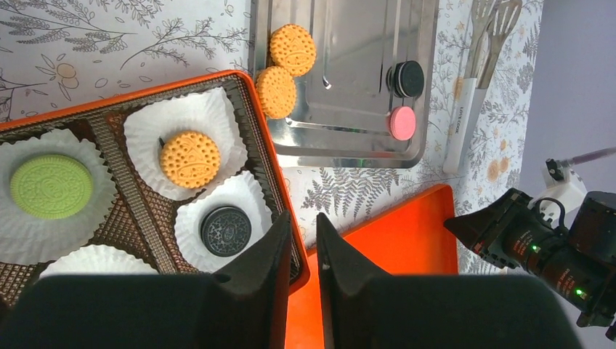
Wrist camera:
Excluding the object nearer the right edge of the view, which one remains, the orange cookie near (277, 91) or the pink cookie near (403, 125)? The orange cookie.
A bar sliding in from the left side of the image would reach which one last, the orange cookie near (277, 91) or the pink cookie near (403, 125)? The pink cookie.
Using a depth slice that isolates whichever of the pink cookie near (403, 125) and the tan-orange cookie near (189, 154) is nearer, would the slice exclude the tan-orange cookie near (189, 154)? No.
In a sideways sweep starting at the far left edge of the camera view, does the gripper line up with the tan-orange cookie near (189, 154) before or after its current spot? Before.
